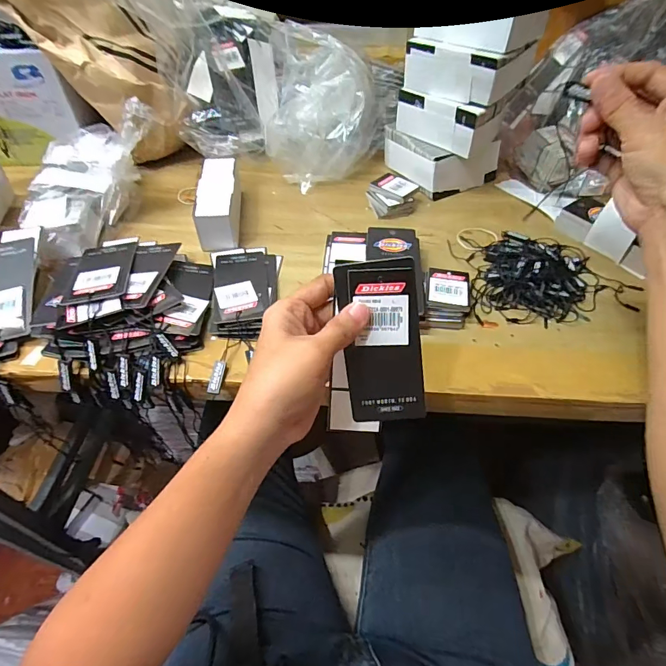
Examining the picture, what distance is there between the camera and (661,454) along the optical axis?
0.246 meters

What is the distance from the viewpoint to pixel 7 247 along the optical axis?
1.292 feet

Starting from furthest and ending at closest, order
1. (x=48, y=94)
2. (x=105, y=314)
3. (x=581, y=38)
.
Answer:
(x=581, y=38) → (x=48, y=94) → (x=105, y=314)

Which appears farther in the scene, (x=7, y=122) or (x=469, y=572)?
(x=7, y=122)

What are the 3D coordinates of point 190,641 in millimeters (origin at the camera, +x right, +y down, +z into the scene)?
(-125, 270, 366)

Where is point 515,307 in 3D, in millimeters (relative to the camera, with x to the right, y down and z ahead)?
(172, -24, 394)

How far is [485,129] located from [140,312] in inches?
17.10

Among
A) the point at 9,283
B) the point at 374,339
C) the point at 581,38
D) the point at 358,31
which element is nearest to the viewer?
the point at 374,339

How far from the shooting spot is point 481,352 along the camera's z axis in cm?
36.1

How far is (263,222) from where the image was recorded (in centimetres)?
48.9

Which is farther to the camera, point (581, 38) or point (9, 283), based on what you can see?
point (581, 38)

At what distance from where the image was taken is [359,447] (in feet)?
3.129

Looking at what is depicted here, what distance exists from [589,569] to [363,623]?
0.544 metres

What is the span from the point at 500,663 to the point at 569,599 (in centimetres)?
51.3

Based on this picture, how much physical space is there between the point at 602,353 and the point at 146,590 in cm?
37.8

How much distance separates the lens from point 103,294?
348 mm

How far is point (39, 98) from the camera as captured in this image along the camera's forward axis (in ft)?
1.648

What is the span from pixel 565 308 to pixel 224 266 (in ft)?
1.082

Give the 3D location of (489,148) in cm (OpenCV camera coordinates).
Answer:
(19.5, -23.1, 52.2)

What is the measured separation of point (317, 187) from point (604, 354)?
371 mm

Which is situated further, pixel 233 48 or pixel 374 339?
pixel 233 48

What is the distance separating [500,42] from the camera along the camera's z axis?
423 millimetres

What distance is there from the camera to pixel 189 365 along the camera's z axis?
346 millimetres
